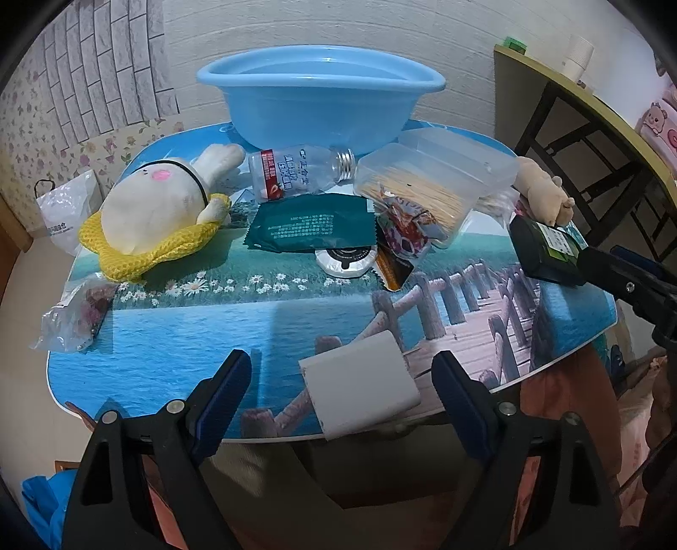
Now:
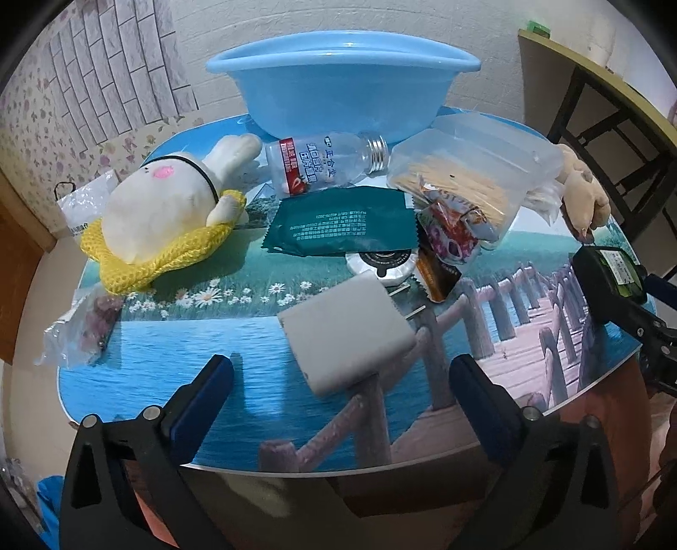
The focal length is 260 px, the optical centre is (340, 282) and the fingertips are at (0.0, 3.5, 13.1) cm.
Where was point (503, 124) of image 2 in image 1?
[464, 138]
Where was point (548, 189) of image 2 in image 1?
[501, 195]
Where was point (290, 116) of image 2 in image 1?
[269, 128]
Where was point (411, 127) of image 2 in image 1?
[378, 141]
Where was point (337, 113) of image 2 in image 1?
[311, 127]
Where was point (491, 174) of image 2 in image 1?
[446, 183]
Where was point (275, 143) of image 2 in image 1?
[257, 153]
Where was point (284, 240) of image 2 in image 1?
[263, 238]
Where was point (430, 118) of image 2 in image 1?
[395, 133]
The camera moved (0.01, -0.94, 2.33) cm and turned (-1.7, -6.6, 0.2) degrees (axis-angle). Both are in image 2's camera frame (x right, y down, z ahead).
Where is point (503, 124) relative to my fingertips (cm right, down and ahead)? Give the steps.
Same point in image 1: (464, 138)
Lens distortion: too large to triangulate
Depth by eye ≈ 16.7 cm
Right of the camera ≈ 14.8 cm
Down from the camera ≈ -14.3 cm
Offset = (right, down, depth) − fingertips = (14.8, -14.3, 16.7) − (0.0, 3.5, 13.1) = (14.8, -17.8, 3.6) cm
Is that point where the fingertips would close? no
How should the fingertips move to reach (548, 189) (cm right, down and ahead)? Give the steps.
Same point in image 1: (501, 195)
Lens distortion: too large to triangulate
Depth by eye ≈ 14.6 cm
Right of the camera ≈ 16.5 cm
Down from the camera ≈ -7.4 cm
Offset = (right, down, depth) − fingertips = (16.5, -7.4, 14.6) − (0.0, 3.5, 13.1) = (16.5, -10.9, 1.5) cm
Is that point where the fingertips would close? no
